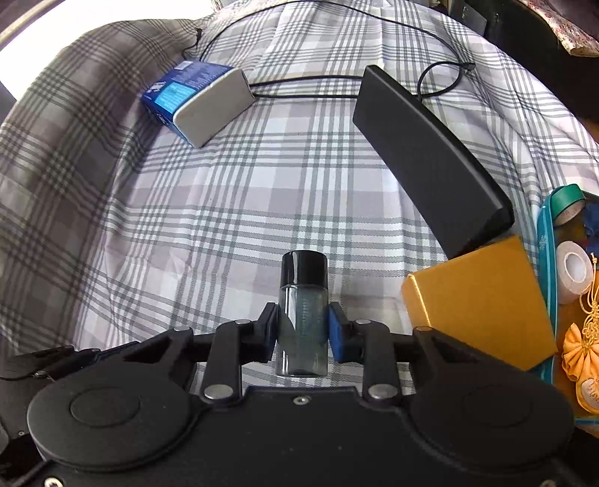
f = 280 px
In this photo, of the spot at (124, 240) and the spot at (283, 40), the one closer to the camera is the spot at (124, 240).
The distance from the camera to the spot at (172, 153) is 0.311 m.
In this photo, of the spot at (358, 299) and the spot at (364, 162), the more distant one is the spot at (364, 162).
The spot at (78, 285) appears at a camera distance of 0.256 m.
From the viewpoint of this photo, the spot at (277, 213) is 0.227 m away.
